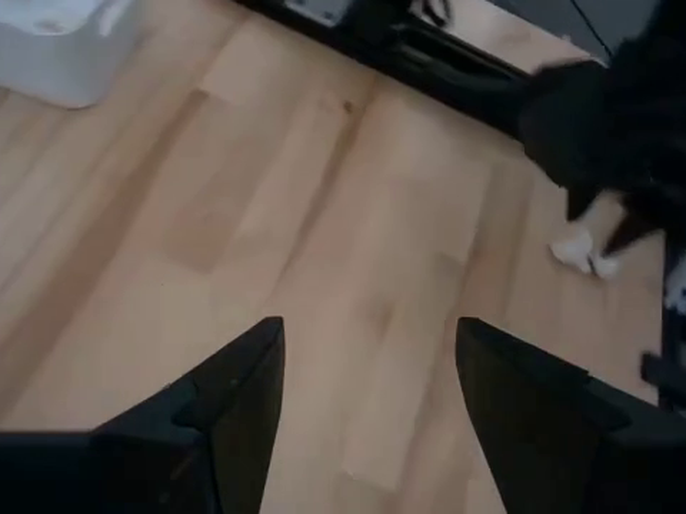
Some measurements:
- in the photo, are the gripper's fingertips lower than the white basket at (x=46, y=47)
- Yes.
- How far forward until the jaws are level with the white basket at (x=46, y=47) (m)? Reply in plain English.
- The remaining forward travel before the fingers are even with the white basket at (x=46, y=47) is 0.234 meters.
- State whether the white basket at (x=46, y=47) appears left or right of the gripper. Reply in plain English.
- From the hand's current position, the white basket at (x=46, y=47) is to the left.
